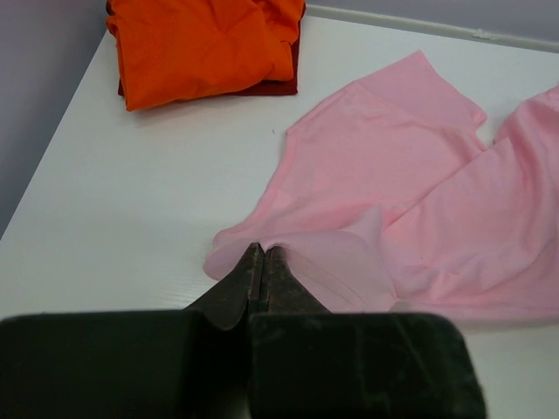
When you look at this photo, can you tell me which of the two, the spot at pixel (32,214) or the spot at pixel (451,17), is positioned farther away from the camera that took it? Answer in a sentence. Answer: When the spot at pixel (32,214) and the spot at pixel (451,17) are compared by camera distance, the farther is the spot at pixel (451,17).
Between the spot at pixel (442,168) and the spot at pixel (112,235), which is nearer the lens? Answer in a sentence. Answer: In the comparison between the spot at pixel (112,235) and the spot at pixel (442,168), the closer to the camera is the spot at pixel (112,235).
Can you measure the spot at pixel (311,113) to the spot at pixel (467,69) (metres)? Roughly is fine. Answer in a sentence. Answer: A string stretched from the spot at pixel (311,113) to the spot at pixel (467,69) would measure 0.27 metres.
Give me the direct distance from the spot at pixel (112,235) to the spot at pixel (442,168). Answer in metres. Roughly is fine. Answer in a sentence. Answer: The distance of the spot at pixel (112,235) from the spot at pixel (442,168) is about 0.42 metres.
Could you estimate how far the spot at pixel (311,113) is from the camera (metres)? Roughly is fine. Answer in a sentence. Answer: The spot at pixel (311,113) has a depth from the camera of 0.47 metres.
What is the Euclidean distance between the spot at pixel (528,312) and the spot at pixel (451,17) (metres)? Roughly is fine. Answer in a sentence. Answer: The actual distance between the spot at pixel (528,312) and the spot at pixel (451,17) is close to 0.48 metres.
